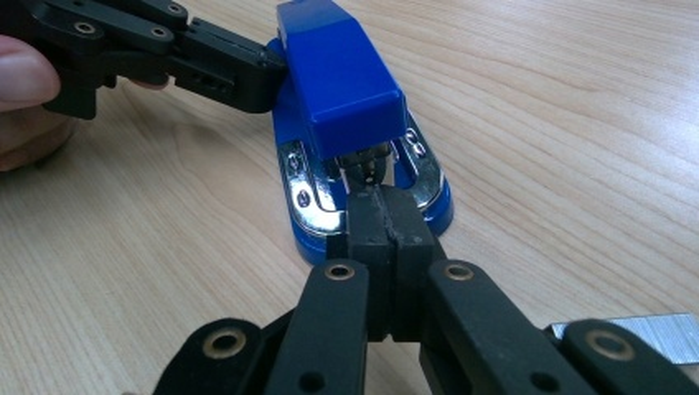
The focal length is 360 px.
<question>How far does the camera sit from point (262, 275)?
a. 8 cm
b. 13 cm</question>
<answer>b</answer>
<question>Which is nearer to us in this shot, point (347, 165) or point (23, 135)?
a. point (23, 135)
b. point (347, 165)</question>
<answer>b</answer>
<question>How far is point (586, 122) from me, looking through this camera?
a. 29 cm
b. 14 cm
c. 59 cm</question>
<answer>b</answer>
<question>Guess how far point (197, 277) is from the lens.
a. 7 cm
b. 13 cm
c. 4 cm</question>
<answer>b</answer>
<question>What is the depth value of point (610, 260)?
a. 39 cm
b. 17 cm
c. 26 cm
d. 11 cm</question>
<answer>d</answer>
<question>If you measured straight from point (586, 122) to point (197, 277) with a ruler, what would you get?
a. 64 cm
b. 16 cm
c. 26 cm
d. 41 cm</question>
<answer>b</answer>
